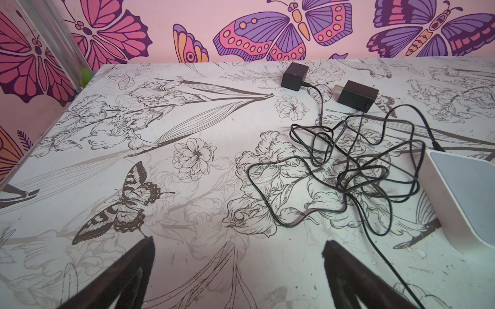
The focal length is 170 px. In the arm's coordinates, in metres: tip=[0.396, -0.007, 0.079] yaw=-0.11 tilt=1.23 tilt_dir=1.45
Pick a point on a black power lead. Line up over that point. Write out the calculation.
Black power lead: pixel (358, 165)
Spot straight below the gripper: (235, 278)
Offset right in the image: about 0.153 m
Offset up in the image: about 0.106 m
Image right, in the arm's axes = (cos(yaw), sin(yaw)) = (cos(-0.11), sin(-0.11)) = (0.994, -0.110)
Image up, in the arm's axes = (-sin(yaw), cos(yaw)) = (0.110, 0.994)
Move = offset right * image right + offset up * image up = 0.153 * (0.994, -0.110) + 0.106 * (0.110, 0.994) = (0.164, 0.089) m
Goal = tip + move = (0.396, -0.007) + (0.164, 0.089) = (0.560, 0.082) m
Length of the move = sqrt(0.164^2 + 0.089^2) = 0.187 m
Lined up before the move (within 0.02 m)? 0.187 >= 0.02, so no
